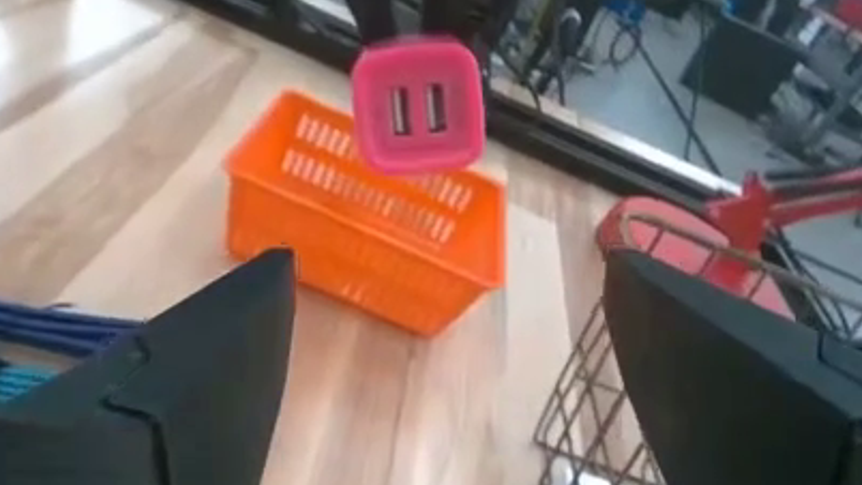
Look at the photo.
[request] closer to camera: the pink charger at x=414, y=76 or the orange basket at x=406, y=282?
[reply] the pink charger
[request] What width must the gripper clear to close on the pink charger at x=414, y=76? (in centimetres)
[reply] 3.3 centimetres
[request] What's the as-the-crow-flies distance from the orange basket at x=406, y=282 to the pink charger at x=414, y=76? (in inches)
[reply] 7.9 inches
